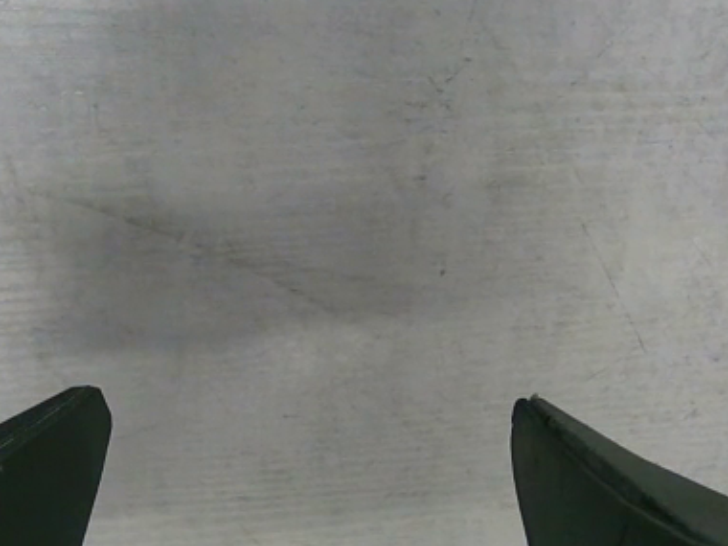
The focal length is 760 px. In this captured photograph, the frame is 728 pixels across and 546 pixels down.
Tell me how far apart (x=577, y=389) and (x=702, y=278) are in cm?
4.8

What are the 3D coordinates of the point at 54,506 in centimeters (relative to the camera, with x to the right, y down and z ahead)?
(-5.1, 3.8, 12.0)

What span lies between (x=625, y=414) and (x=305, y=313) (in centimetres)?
10.7

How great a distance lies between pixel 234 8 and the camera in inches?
6.78

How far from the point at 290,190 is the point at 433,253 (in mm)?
42

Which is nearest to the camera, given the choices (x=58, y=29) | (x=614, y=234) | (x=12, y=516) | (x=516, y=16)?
(x=12, y=516)

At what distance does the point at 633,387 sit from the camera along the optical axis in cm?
23.0

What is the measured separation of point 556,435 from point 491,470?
0.373 ft

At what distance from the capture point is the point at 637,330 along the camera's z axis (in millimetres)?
223

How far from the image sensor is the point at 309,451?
0.212 m

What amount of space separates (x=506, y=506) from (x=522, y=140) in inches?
4.45

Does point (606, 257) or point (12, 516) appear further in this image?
point (606, 257)

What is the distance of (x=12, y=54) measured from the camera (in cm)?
16.4

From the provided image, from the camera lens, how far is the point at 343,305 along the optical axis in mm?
200

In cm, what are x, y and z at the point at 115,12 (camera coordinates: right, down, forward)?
(-5.5, -5.7, 16.7)

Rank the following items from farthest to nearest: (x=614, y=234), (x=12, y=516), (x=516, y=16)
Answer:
(x=614, y=234)
(x=516, y=16)
(x=12, y=516)

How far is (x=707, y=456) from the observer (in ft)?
0.805

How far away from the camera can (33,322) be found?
18.3 centimetres

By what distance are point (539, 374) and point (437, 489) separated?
46 mm

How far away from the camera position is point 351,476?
8.56 inches

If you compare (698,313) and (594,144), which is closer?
(594,144)

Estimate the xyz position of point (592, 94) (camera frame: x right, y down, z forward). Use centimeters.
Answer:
(5.8, -4.5, 19.8)

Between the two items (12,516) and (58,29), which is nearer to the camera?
(12,516)
